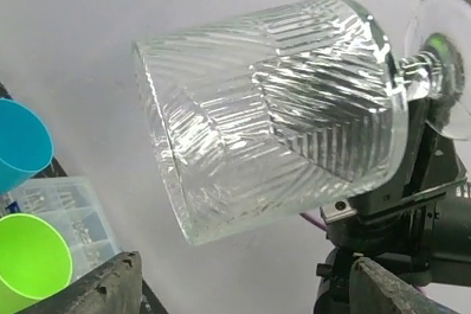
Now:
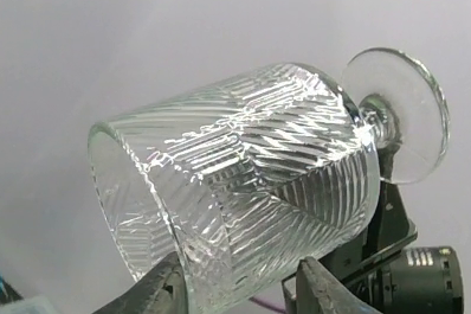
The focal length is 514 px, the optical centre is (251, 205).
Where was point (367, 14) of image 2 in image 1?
out of view
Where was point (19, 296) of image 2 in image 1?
[64, 173]
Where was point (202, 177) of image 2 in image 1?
moved
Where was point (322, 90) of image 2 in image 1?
moved
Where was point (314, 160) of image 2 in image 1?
moved
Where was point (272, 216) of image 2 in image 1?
moved
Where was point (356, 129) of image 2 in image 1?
moved
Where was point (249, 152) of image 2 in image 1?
moved
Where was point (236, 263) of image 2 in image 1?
moved
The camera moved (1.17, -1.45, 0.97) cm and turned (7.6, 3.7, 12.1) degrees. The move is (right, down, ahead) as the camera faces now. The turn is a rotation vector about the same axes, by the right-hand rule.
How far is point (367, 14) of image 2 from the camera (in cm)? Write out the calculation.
Match in image 1: out of view, so can't triangulate
Estimated depth ≈ 56.4 cm
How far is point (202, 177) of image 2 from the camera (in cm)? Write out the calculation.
Match in image 1: it moved, so can't triangulate
Estimated depth ≈ 14.4 cm
